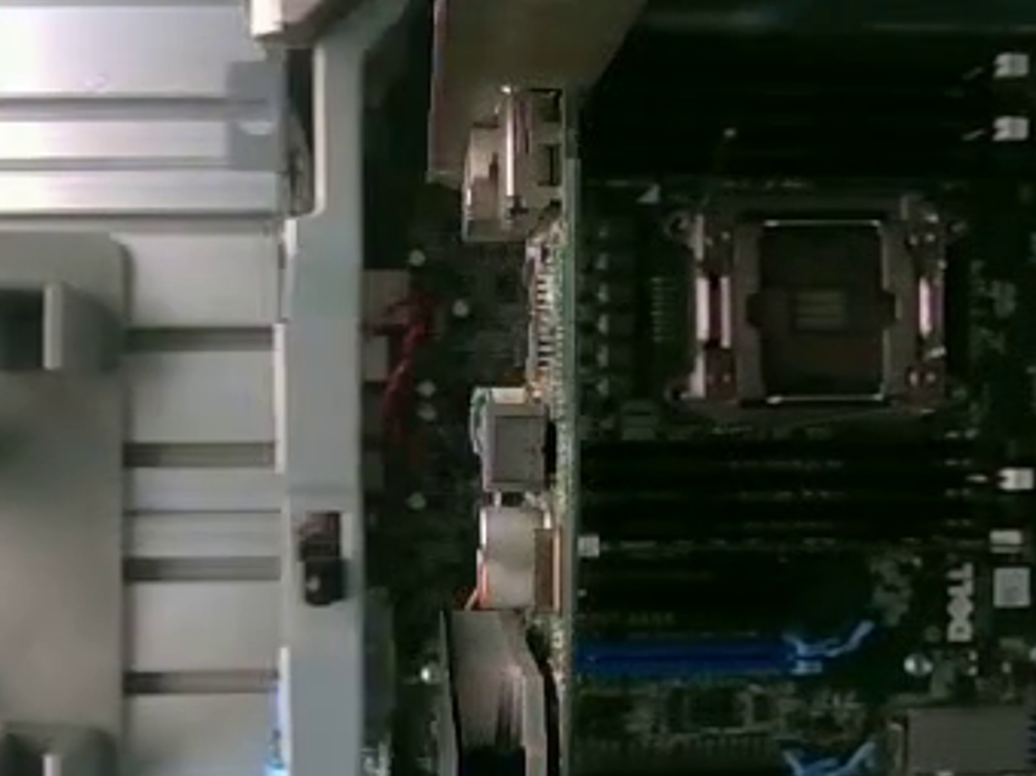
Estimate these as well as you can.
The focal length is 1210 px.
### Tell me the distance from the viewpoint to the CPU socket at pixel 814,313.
40.2 cm.

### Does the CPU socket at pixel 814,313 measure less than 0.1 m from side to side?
Yes.

